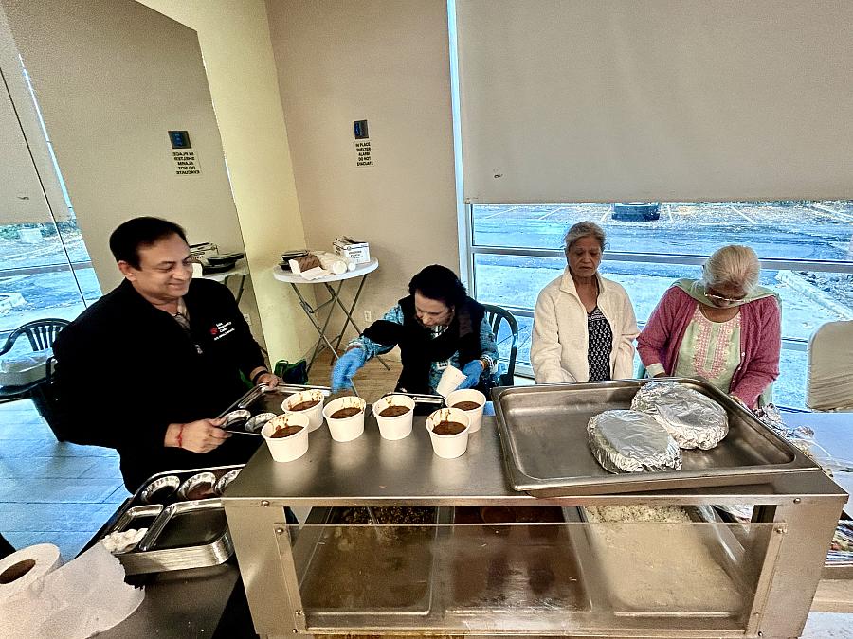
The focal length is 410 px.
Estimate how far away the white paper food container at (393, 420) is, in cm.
83.8
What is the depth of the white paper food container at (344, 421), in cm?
84.0
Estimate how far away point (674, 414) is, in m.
0.809
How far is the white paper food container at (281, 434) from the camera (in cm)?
79.0
